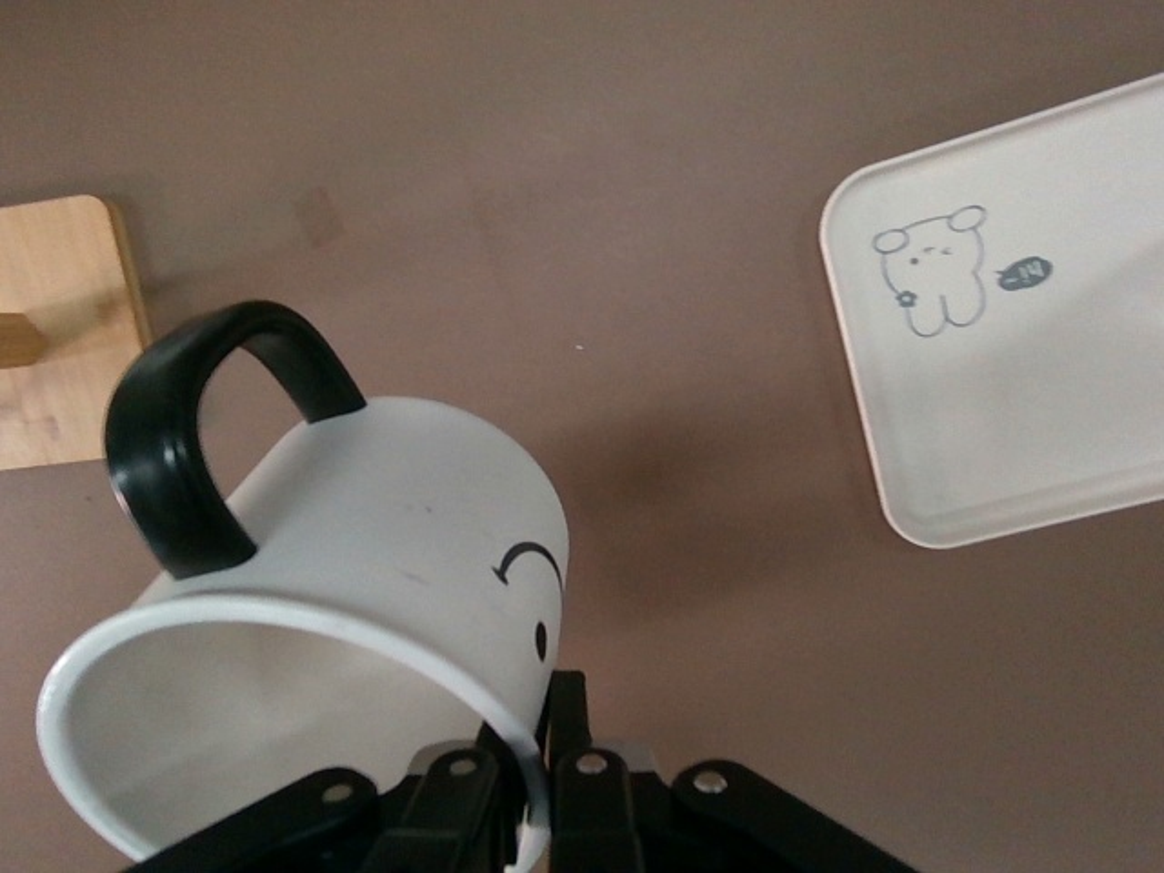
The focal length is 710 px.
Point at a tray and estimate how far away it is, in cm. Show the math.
Position in the image: (995, 255)
Edge pixels: (985, 132), (1075, 517)
Size in the image = sqrt((1075 - 985)**2 + (517 - 132)**2) = 395 px
Physical size ~ 21.9 cm
Distance = focal length * physical size / size in the image = 710 * 21.9 / 395 = 39.4 cm
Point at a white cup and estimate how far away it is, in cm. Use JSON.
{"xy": [373, 617], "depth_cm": 11.7}
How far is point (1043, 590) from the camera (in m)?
0.41
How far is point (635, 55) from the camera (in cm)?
38.0
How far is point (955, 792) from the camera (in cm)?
44.5
